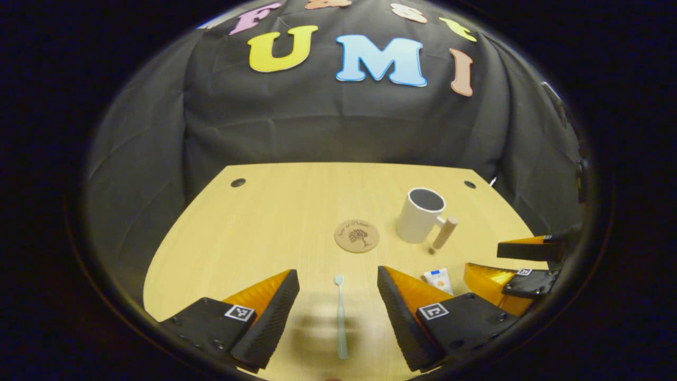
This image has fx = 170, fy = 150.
I want the one farther from the camera, the spot at pixel [362, 210] or the toothbrush located at [340, 315].

The spot at pixel [362, 210]

I want the one farther from the camera, the spot at pixel [336, 99] or the spot at pixel [221, 202].

The spot at pixel [336, 99]

Tell me the distance between the toothbrush located at [340, 315] and the spot at pixel [362, 210].

Around 298 millimetres

How far is the spot at pixel [250, 148] to the spot at pixel [336, 99]?

Around 518 millimetres

The spot at pixel [297, 129] is how far from the camera?

Around 735 millimetres

How far away does the spot at pixel [402, 127] sit from the point where this was shot?

Around 713 millimetres

